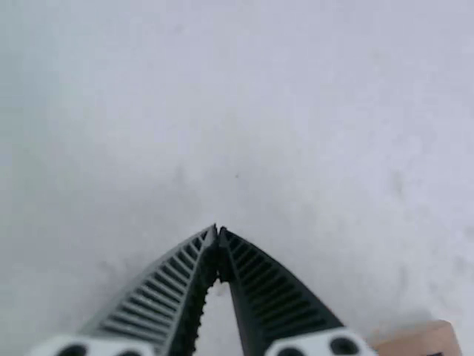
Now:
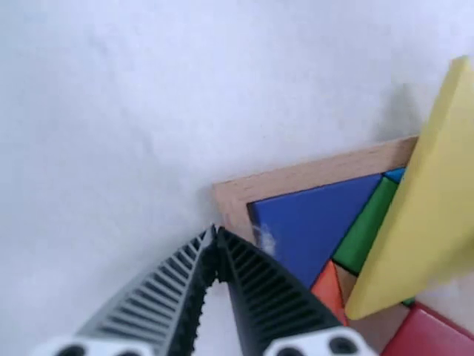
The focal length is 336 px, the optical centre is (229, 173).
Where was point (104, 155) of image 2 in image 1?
out of view
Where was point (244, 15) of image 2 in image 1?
hidden
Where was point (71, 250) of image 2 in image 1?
out of view
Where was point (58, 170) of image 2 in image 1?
out of view
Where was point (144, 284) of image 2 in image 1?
on the gripper
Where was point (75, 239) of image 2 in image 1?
out of view
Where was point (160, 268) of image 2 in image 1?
on the gripper
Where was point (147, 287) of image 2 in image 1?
on the gripper
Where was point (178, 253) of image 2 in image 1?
on the gripper
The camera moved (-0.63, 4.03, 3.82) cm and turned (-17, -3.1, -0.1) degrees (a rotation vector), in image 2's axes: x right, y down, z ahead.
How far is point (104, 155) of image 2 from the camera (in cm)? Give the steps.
Same point in image 1: out of view, so can't triangulate
Depth ≈ 11.8 cm
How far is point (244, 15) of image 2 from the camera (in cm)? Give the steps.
Same point in image 1: hidden, so can't triangulate
Depth ≈ 11.3 cm
